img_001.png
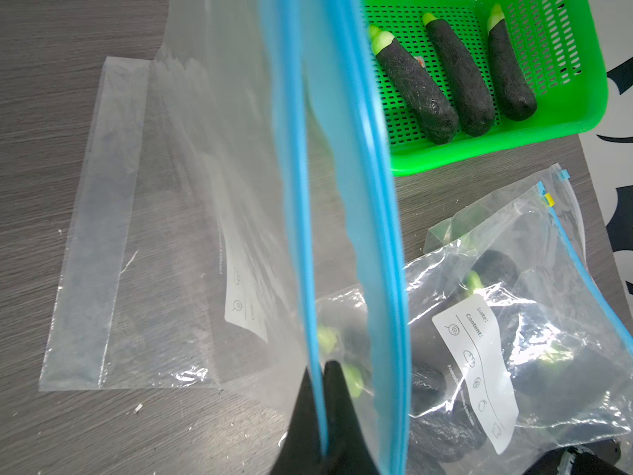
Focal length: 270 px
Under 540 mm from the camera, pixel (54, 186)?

Yep

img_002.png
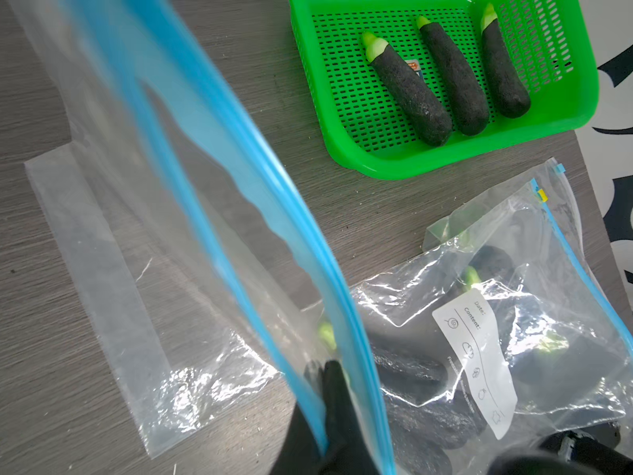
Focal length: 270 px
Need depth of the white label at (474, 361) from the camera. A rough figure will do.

243 mm

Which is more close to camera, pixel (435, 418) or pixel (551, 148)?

Pixel (435, 418)

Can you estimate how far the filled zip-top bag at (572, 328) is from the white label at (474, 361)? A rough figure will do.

124 mm

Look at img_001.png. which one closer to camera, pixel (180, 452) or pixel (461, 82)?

Pixel (180, 452)

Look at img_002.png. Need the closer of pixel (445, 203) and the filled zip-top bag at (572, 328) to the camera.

The filled zip-top bag at (572, 328)

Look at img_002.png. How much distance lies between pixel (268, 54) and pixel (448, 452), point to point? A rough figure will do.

435 mm

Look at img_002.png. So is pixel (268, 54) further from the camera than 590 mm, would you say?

Nope

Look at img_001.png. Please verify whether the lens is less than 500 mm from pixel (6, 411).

Yep

